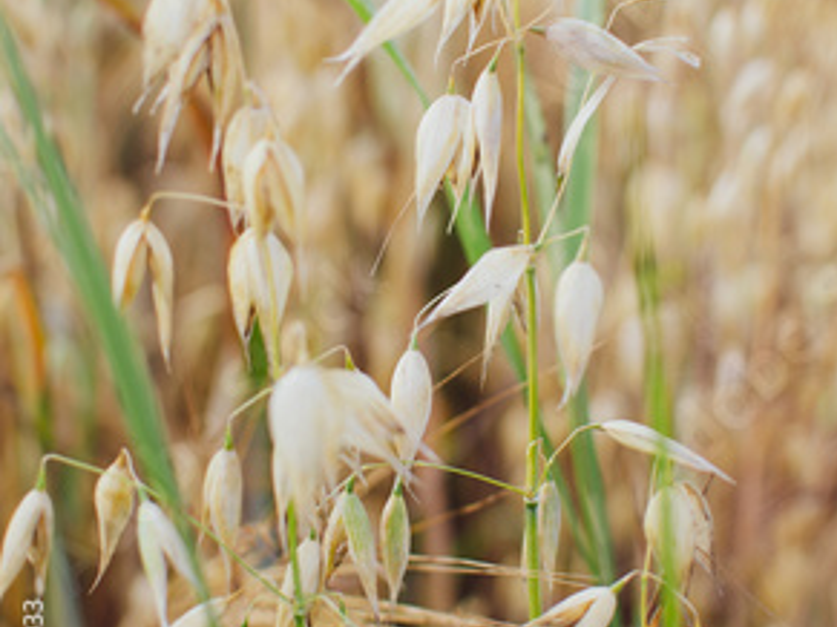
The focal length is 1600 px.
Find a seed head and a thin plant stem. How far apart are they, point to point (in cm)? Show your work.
Seed head: pixel (576, 320), depth ≈ 26.1 cm
Thin plant stem: pixel (530, 452), depth ≈ 24.4 cm
Gap across the image ≈ 2.1 cm
Depth gap = 26.1 − 24.4 = 1.7 cm
Distance = √(gap across the image² + depth gap²) = √(2.1² + 1.7²) = 2.7 cm
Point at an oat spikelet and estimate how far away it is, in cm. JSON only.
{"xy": [113, 507], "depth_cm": 27.1}
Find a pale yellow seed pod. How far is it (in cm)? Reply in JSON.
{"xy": [303, 444], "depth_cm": 21.9}
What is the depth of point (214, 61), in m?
0.263
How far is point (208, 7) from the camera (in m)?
0.260
